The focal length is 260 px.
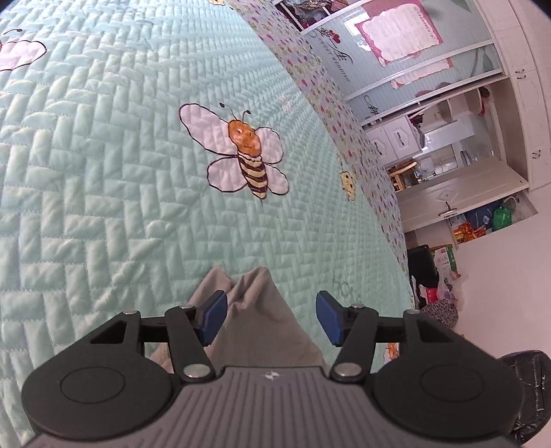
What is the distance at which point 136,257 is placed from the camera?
15.7cm

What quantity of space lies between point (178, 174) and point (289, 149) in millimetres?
241

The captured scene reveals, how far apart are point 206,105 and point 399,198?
321.4 centimetres

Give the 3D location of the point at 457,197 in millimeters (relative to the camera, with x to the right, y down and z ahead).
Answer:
(2020, -392, 2226)

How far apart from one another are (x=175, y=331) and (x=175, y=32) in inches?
14.69

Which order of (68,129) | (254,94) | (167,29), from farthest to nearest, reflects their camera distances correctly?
(254,94)
(167,29)
(68,129)

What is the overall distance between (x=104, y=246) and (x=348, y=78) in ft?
7.341

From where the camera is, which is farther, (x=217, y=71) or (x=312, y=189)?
(x=312, y=189)

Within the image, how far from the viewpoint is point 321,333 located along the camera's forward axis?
309mm

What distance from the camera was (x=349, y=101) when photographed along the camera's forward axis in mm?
1942

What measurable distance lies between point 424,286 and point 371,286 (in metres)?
1.571

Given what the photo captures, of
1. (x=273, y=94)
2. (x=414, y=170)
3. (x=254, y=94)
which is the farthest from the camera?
(x=414, y=170)

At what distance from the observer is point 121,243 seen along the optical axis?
5.94 inches

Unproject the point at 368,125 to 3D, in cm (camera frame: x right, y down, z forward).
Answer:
(88.1, -97.9, 206.1)

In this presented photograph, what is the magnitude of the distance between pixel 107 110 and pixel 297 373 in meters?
0.223

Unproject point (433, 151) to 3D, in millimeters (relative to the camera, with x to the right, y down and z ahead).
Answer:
(3317, -1678, 4303)

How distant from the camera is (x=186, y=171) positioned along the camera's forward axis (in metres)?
0.219

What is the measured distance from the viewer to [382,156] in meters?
2.163

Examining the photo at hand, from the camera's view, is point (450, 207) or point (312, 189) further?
point (450, 207)

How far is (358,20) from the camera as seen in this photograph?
4.685 feet

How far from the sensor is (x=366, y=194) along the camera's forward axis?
801 millimetres

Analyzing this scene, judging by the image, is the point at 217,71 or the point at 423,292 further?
the point at 423,292

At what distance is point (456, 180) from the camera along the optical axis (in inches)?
97.05
